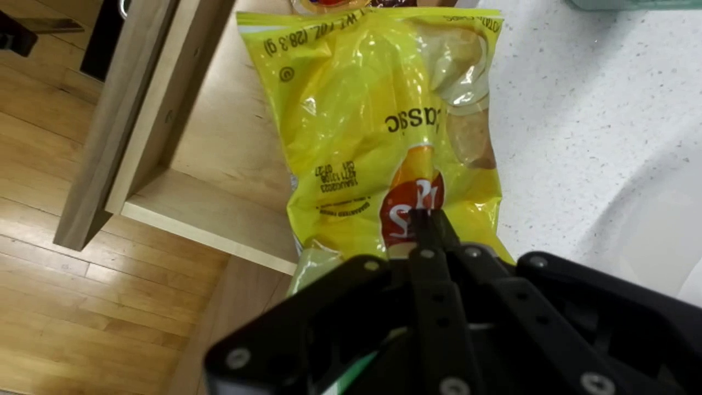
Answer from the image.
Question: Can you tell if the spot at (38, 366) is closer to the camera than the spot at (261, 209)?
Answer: no

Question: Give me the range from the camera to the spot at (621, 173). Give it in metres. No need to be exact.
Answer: 0.30

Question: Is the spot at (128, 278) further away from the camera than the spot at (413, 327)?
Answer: yes

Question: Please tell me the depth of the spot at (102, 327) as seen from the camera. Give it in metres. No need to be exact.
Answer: 1.32

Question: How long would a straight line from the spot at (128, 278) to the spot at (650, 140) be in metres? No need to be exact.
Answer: 1.36

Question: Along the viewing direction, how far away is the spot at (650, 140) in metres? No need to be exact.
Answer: 0.29

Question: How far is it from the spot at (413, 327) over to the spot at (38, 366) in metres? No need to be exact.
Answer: 1.73

